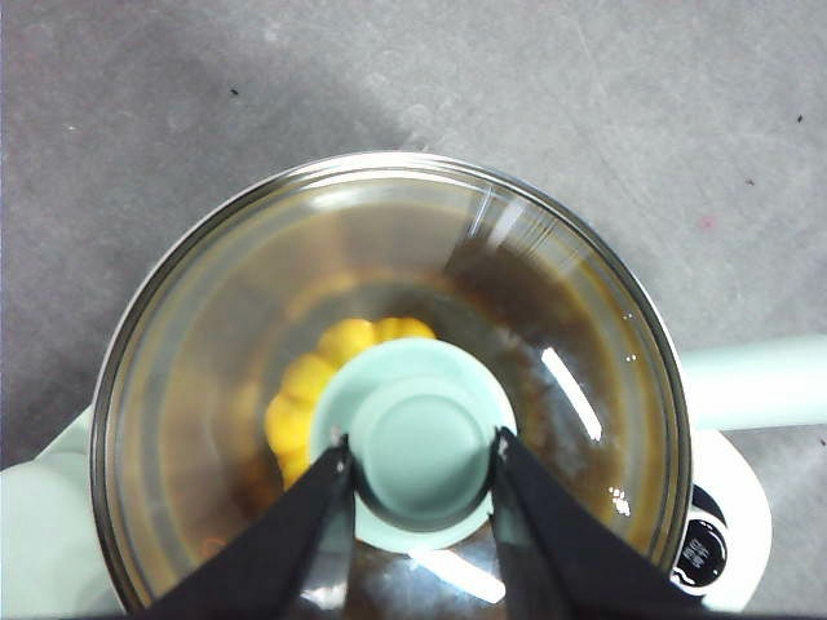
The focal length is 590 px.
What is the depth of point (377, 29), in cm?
33.5
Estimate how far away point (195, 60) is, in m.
0.323
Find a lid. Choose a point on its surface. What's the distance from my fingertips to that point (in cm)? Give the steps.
Where the fingertips would meet: pixel (427, 451), depth ≈ 12.3 cm
Lid: pixel (349, 255), depth ≈ 17.0 cm
Forward = object depth - fingertip depth = 17.0 - 12.3 = 4.7 cm
Right of the fingertips ≈ -2.2 cm
Down from the fingertips ≈ -4.6 cm
Total distance = √(forward² + right² + down²) = √(4.7² + (-2.2)² + (-4.6)²) = 6.9 cm
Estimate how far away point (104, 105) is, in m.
0.315
